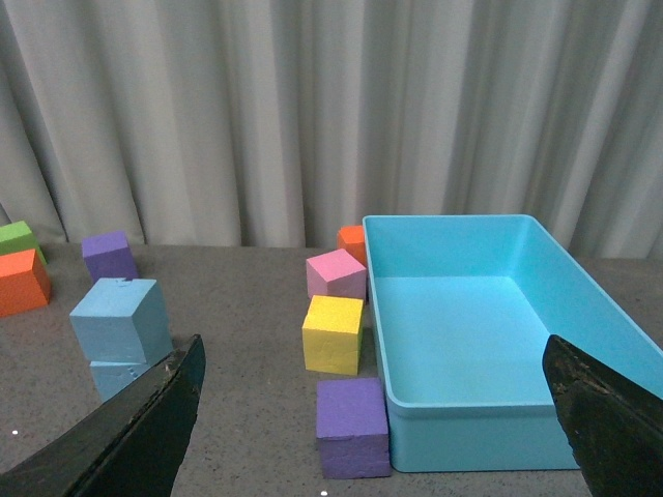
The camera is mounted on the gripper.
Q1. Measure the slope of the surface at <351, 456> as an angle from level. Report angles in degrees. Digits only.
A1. 88

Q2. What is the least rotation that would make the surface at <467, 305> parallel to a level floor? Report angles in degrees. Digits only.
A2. 1

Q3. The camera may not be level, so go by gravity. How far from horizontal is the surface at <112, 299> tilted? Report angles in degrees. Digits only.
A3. 2

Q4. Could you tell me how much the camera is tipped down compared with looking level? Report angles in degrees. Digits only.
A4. 29

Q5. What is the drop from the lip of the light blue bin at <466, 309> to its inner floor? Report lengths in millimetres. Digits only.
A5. 96

